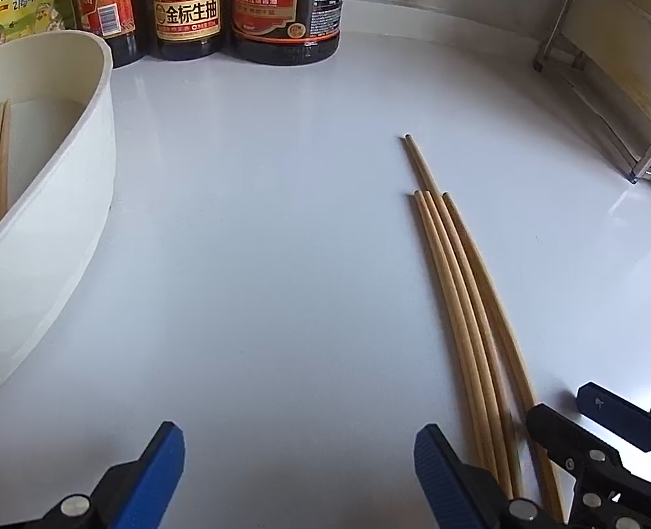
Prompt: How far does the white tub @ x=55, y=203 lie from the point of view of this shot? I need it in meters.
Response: Roughly 0.123 meters.

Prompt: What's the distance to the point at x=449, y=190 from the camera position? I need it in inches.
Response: The camera is 9.8 inches from the point at x=449, y=190.

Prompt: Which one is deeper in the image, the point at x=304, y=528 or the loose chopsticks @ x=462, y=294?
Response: the loose chopsticks @ x=462, y=294

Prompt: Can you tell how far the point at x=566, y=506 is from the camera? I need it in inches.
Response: Looks like 5.6 inches.

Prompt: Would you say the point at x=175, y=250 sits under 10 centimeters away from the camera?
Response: No

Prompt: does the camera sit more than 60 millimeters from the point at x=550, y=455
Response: Yes

